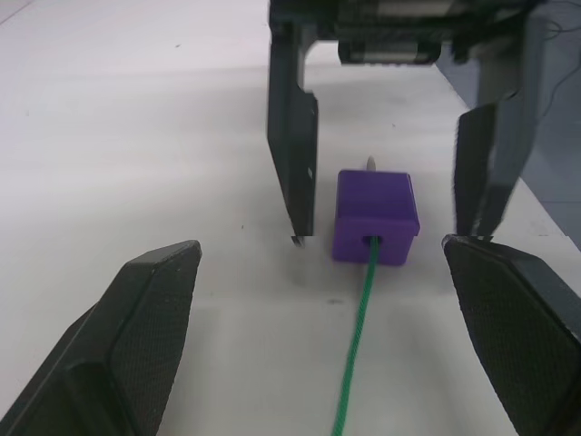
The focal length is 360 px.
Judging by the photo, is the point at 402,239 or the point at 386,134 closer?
the point at 402,239

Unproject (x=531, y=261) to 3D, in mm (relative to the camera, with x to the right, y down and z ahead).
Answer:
(50, 9, 73)

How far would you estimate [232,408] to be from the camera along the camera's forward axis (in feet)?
0.351

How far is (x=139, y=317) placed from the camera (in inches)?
2.52

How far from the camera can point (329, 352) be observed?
0.391 ft

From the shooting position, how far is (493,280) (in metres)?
0.076

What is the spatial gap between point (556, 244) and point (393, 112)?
0.118 m

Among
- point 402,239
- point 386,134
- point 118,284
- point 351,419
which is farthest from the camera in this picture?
point 386,134

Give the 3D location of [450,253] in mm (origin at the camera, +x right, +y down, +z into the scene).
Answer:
(43, 10, 96)

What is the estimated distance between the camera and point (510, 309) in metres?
0.070

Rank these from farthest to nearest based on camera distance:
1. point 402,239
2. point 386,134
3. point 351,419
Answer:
point 386,134 > point 402,239 > point 351,419

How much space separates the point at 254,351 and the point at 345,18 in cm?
11.1

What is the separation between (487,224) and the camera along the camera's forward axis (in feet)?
0.352

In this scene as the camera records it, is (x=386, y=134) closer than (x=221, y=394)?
No

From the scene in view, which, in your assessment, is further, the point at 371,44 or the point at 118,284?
the point at 371,44

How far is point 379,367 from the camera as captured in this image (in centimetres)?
11.4

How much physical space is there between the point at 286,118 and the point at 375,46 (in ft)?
0.150

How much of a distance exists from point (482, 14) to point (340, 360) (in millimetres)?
115

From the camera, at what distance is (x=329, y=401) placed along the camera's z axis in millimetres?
109

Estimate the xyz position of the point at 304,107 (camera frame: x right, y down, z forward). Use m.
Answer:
(0.004, -0.034, 0.112)

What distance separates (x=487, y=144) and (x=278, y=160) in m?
0.062

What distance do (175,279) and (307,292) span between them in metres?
0.063

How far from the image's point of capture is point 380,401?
107 millimetres
